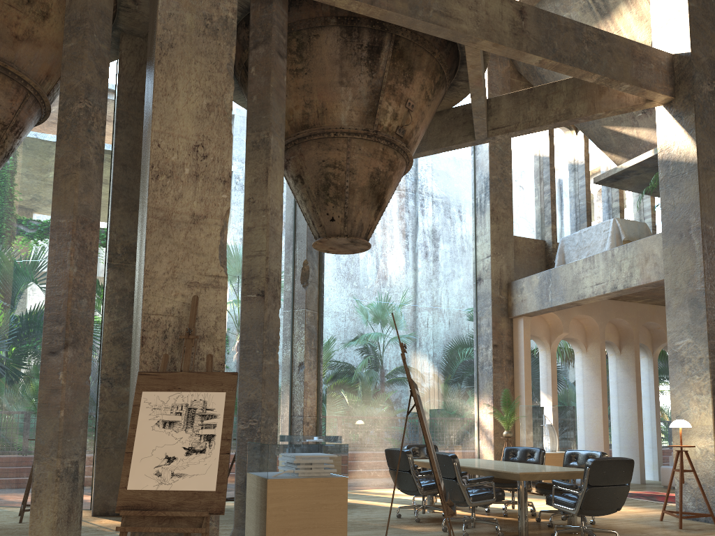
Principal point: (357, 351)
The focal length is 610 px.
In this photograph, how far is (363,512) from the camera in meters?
8.30

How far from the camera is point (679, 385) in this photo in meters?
8.16

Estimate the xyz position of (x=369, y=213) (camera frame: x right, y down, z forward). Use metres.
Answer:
(0.17, -1.85, 8.30)

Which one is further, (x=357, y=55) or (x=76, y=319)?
(x=357, y=55)

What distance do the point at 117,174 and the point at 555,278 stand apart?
24.4ft

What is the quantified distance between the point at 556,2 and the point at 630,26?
5.18 ft

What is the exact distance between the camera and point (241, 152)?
4648cm

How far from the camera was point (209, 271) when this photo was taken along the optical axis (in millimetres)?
4762

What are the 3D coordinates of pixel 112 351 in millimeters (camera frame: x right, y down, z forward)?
(-3163, 6, 7931)

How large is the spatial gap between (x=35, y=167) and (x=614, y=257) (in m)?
41.9

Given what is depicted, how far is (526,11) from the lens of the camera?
7530 mm

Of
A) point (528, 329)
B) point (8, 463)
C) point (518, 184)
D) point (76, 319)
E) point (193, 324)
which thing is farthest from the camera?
point (518, 184)

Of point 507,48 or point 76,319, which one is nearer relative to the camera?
point 76,319

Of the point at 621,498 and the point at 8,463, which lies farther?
the point at 8,463

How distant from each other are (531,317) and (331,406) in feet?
121

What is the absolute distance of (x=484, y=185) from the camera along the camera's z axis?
12600 mm

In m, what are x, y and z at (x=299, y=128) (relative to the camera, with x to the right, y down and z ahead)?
(-0.75, -2.88, 7.94)

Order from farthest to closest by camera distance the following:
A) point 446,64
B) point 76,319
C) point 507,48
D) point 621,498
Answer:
point 446,64 > point 507,48 > point 621,498 > point 76,319

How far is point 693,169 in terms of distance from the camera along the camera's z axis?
8.15 meters

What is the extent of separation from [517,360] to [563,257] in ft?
7.10

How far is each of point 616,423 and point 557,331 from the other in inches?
1625

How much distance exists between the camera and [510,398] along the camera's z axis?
37.3ft

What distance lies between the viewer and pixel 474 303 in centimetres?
4726
